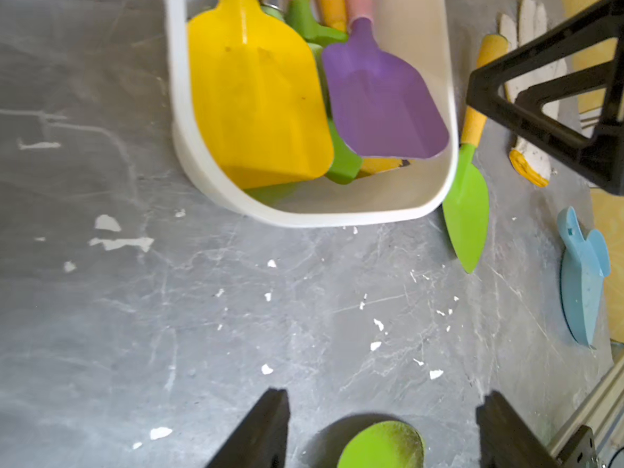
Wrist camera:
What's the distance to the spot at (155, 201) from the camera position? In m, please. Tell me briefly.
Along the camera's viewing axis, the spot at (155, 201) is 0.192 meters out.

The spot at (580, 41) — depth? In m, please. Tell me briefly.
The spot at (580, 41) has a depth from the camera of 0.113 meters.

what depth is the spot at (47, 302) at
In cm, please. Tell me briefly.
The spot at (47, 302) sits 17.2 centimeters from the camera.

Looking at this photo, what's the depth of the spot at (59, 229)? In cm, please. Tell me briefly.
The distance from the camera to the spot at (59, 229) is 17.5 centimeters.

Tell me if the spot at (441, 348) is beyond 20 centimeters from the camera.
Yes

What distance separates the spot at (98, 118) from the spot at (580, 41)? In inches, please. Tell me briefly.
The spot at (98, 118) and the spot at (580, 41) are 8.2 inches apart.

